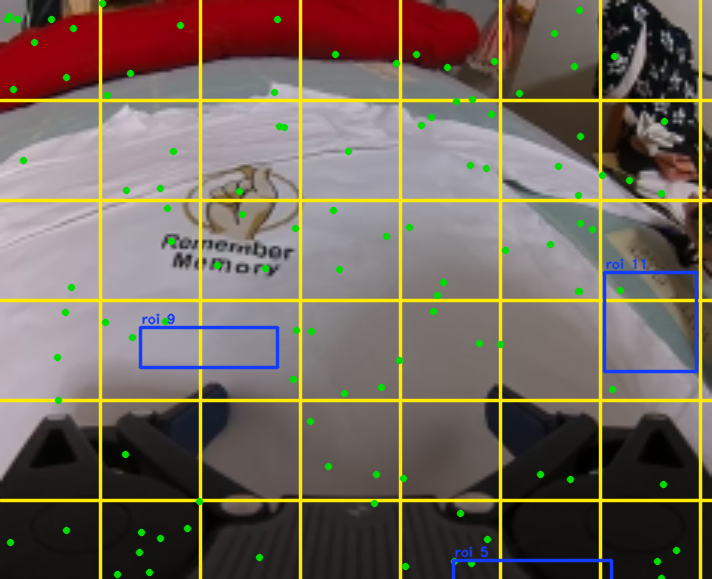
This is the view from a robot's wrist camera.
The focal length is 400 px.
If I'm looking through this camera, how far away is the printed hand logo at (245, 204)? 0.24 m.
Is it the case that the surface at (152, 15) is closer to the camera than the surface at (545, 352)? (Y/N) N.
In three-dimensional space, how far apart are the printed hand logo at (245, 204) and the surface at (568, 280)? approx 0.22 m
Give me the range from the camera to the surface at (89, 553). Roughly 0.04 m.
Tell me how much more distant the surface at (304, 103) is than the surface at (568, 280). Depth difference is 0.15 m.
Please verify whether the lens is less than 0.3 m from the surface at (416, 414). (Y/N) Y.
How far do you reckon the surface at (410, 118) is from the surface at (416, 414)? Approximately 0.36 m.
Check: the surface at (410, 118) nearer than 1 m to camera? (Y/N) Y.
